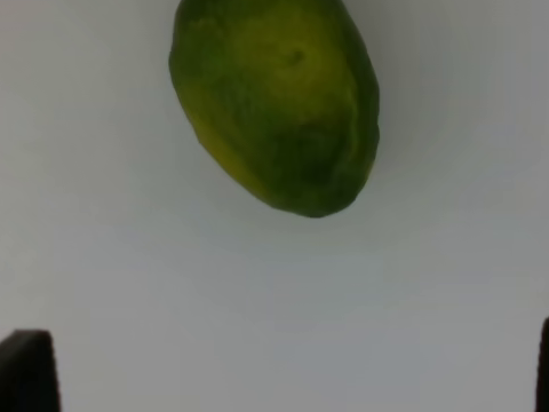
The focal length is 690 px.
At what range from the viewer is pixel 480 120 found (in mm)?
250

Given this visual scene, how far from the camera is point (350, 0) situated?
245 mm

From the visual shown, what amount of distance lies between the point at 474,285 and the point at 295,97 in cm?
10.8

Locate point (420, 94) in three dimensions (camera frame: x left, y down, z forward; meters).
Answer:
(-0.053, -0.040, 0.248)

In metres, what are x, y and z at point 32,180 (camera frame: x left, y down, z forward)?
(0.089, -0.009, 0.253)

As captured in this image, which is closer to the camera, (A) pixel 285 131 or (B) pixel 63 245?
(A) pixel 285 131

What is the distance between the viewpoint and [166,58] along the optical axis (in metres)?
0.247

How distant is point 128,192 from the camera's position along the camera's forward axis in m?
0.253

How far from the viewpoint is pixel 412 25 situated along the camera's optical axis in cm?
24.6

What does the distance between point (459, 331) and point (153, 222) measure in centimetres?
12.0

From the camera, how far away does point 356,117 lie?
206 millimetres

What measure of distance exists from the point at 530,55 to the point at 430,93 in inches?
1.46

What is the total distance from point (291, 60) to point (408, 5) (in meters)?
0.070

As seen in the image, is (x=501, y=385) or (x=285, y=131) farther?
(x=501, y=385)

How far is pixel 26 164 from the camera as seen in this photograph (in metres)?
0.252

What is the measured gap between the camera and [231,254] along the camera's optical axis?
0.256m

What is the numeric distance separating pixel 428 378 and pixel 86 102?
16.2cm

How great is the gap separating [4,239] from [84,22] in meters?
0.085

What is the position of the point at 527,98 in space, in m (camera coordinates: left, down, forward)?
(-0.091, -0.038, 0.249)

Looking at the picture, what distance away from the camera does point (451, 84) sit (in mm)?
248

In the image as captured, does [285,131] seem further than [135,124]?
No
